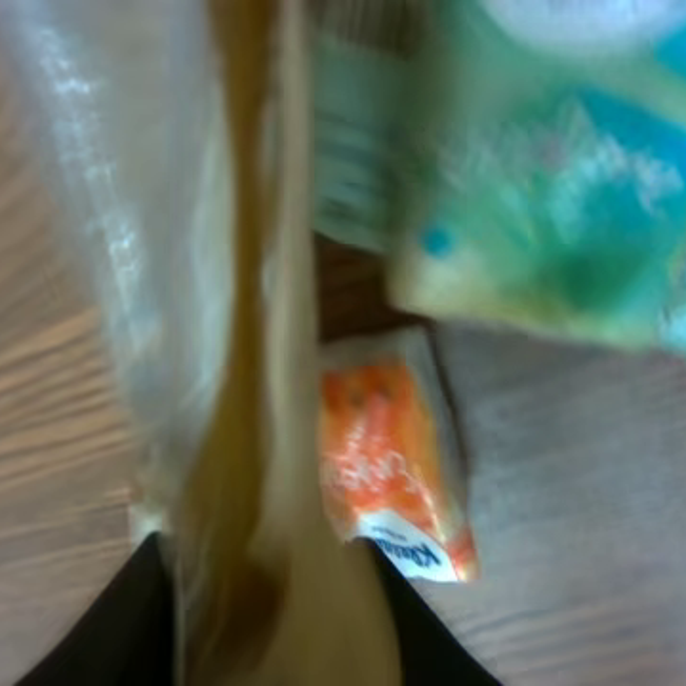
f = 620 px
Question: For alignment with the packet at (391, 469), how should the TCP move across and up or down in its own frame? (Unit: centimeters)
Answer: The gripper should go 3.1 centimeters to the right and 3.3 centimeters down.

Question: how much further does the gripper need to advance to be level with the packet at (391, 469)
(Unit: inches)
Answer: Approx. 2.7 inches.

